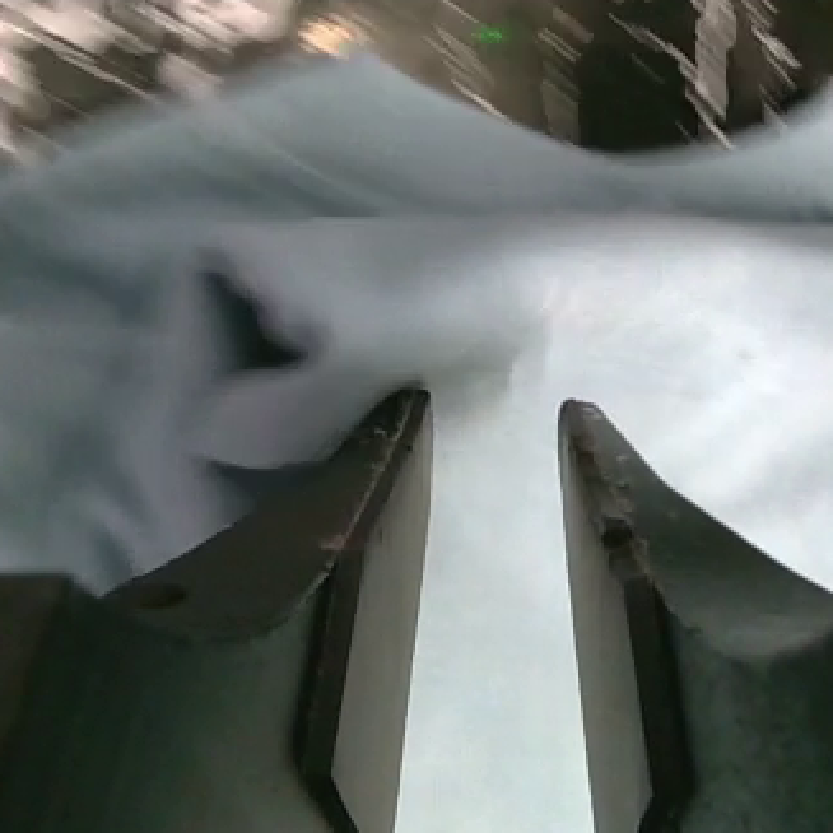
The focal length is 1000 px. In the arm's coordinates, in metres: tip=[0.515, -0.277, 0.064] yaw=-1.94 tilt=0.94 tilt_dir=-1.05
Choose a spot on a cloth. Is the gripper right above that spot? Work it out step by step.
Cloth: pixel (80, 391)
Going straight down, the gripper lands at: (415, 396)
Offset right in the picture ≈ -0.049 m
Offset up in the picture ≈ 0.007 m
Picture right, in the arm's axes = (cos(yaw), sin(yaw)) = (cos(-1.94), sin(-1.94)) = (-0.361, -0.933)
Picture up, in the arm's axes = (-sin(yaw), cos(yaw)) = (0.933, -0.361)
Move = offset right * picture right + offset up * picture up = -0.049 * (-0.361, -0.933) + 0.007 * (0.933, -0.361) = (0.024, 0.043) m
Target = tip + move = (0.515, -0.277) + (0.024, 0.043) = (0.539, -0.234) m
Distance to move = sqrt(0.024^2 + 0.043^2) = 0.049 m
Lined up (within 0.02 m)? 0.049 >= 0.02, so no
